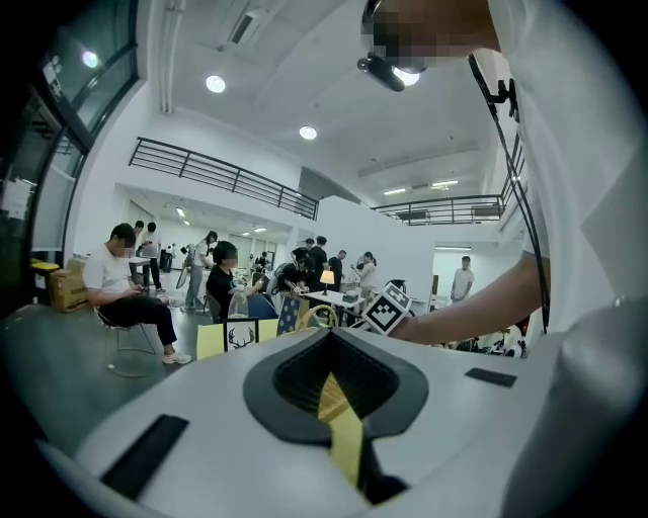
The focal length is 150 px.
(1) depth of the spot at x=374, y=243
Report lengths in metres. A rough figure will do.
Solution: 3.62 m
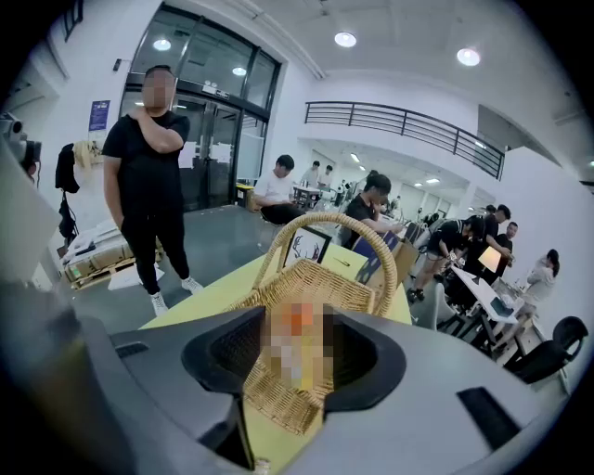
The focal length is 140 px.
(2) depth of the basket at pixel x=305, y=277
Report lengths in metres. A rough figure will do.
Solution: 0.26 m
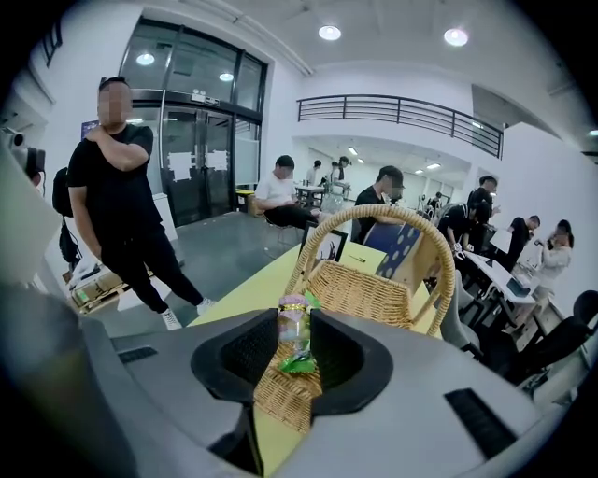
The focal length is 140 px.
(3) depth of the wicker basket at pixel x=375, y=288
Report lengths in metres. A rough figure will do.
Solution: 0.21 m
